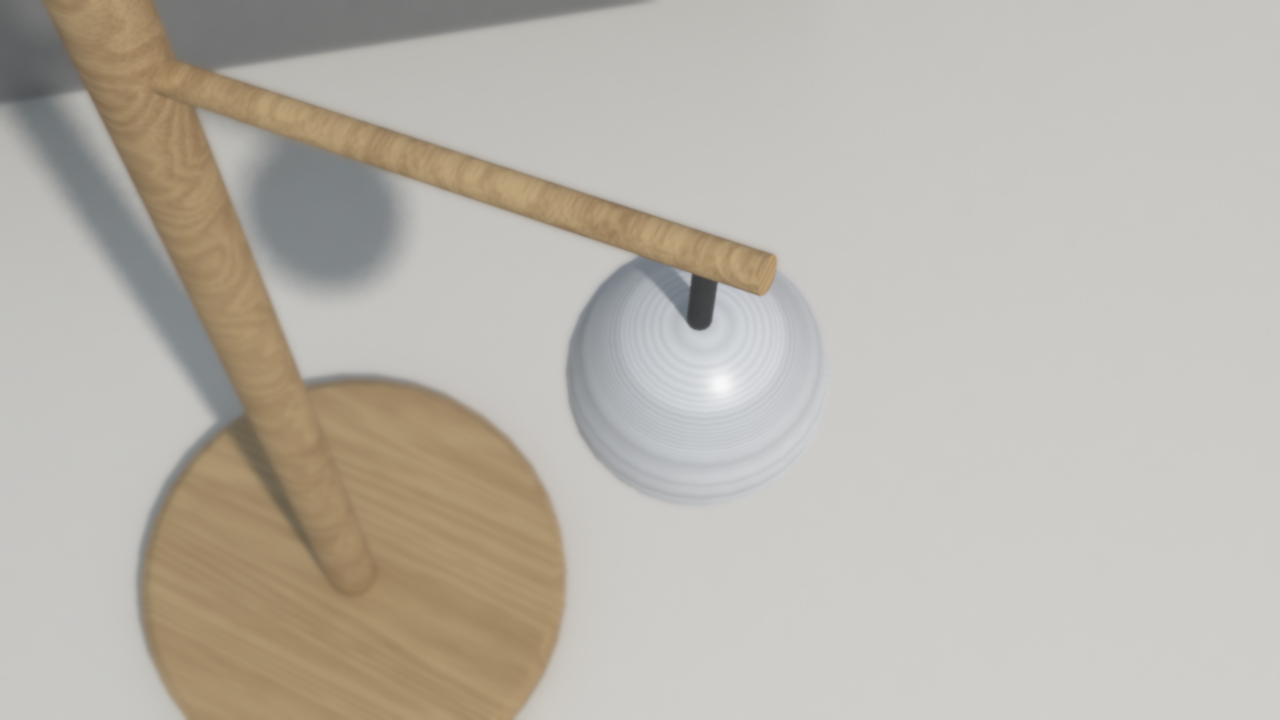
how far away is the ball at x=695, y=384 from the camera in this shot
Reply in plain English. The camera depth at the ball at x=695, y=384 is 0.262 m.
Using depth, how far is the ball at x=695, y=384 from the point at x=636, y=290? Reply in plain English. The direct distance between the ball at x=695, y=384 and the point at x=636, y=290 works out to 0.016 m.
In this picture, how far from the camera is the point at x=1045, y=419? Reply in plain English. From the look of it, the point at x=1045, y=419 is 0.572 m from the camera.
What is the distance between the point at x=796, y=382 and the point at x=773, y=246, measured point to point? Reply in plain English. The actual distance between the point at x=796, y=382 and the point at x=773, y=246 is close to 0.326 m.
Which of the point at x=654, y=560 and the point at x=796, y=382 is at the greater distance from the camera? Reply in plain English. Between the point at x=654, y=560 and the point at x=796, y=382, the object deeper in the scene is the point at x=654, y=560.
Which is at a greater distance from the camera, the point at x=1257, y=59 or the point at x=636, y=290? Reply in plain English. Depth comparison of the point at x=1257, y=59 and the point at x=636, y=290: the farther is the point at x=1257, y=59.
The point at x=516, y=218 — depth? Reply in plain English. The point at x=516, y=218 lies at roughly 0.591 m from the camera.
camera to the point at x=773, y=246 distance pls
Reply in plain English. The camera's distance to the point at x=773, y=246 comes out to 0.590 m.
